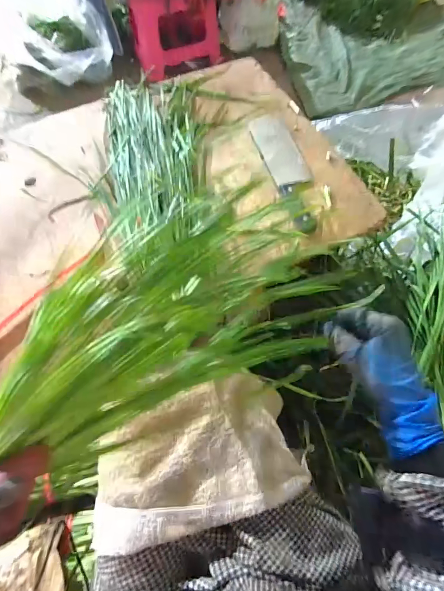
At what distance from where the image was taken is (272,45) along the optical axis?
132.3cm

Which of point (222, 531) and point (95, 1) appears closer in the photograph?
point (222, 531)

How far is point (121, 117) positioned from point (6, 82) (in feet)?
3.787

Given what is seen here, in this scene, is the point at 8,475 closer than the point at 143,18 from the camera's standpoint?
Yes

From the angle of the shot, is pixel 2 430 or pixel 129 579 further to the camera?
pixel 129 579

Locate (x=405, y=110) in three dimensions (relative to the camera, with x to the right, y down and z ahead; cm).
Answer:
(40.7, -41.1, 70.2)

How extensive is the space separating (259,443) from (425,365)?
0.960 ft

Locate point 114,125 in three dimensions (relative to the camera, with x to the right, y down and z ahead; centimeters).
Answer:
(-20.6, -32.7, 60.8)

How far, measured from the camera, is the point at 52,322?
9.46 inches

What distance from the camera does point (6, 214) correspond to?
54.3 centimetres

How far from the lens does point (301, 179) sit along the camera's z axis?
558mm

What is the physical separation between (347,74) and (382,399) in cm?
141.1

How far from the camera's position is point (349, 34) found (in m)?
1.395

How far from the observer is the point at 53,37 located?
1.214m

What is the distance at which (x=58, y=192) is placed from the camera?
1.815ft

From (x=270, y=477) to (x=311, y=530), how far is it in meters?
0.071

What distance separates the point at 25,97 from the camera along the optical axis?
125.7 centimetres

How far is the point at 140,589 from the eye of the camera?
34.2 centimetres

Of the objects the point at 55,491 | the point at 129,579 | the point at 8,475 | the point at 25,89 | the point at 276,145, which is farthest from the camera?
the point at 25,89

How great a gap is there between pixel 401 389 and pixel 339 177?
0.399 meters

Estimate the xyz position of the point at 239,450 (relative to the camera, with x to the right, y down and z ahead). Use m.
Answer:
(0.021, 0.187, 0.380)

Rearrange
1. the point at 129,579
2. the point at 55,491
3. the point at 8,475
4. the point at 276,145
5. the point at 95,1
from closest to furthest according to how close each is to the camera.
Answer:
the point at 8,475, the point at 129,579, the point at 276,145, the point at 55,491, the point at 95,1

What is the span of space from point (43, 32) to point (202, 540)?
1.642 meters
